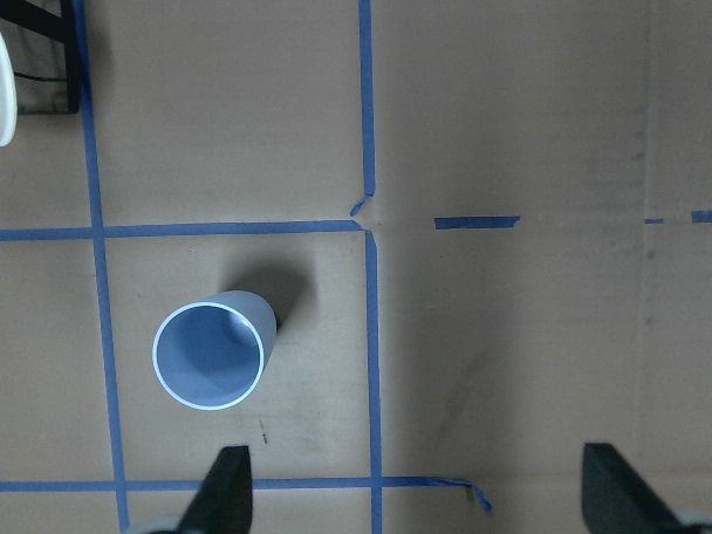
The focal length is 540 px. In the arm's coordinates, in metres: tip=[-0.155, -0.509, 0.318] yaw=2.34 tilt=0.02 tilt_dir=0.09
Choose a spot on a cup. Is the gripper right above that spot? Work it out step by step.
Cup: at (214, 343)
Spot straight below the gripper: (397, 274)
Offset right in the picture ≈ -0.160 m
Offset up in the picture ≈ -0.056 m
Picture right, in the arm's axes = (cos(yaw), sin(yaw)) = (cos(2.34), sin(2.34)) = (-0.696, 0.718)
Picture up, in the arm's axes = (-sin(yaw), cos(yaw)) = (-0.718, -0.696)
Move = offset right × picture right + offset up × picture up = -0.160 × (-0.696, 0.718) + (-0.056) × (-0.718, -0.696) = (0.152, -0.076) m
Target = tip + move = (-0.155, -0.509) + (0.152, -0.076) = (-0.003, -0.585) m
Length of the move = √(0.152² + (-0.076)²) = 0.170 m
Lined up (within 0.02 m)? 0.170 ≥ 0.02, so no
